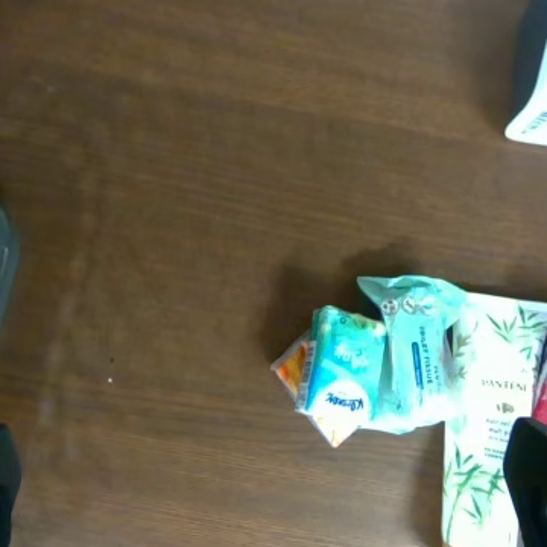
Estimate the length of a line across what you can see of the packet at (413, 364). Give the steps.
Actual size ~ 10.8 cm
Edge pixels: (411, 275), (415, 426)
Size in the image = sqrt((415 - 411)**2 + (426 - 275)**2) = 151 px
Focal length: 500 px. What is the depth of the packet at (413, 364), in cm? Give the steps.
Distance from the camera = focal length * actual size / size in the image = 500 * 10.8 / 151 = 35.8 cm
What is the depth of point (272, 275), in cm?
39.7
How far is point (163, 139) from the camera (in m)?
0.405
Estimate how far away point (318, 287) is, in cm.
39.7
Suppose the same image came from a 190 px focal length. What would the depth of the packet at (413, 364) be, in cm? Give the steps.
Distance from the camera = focal length * actual size / size in the image = 190 * 10.8 / 151 = 13.6 cm
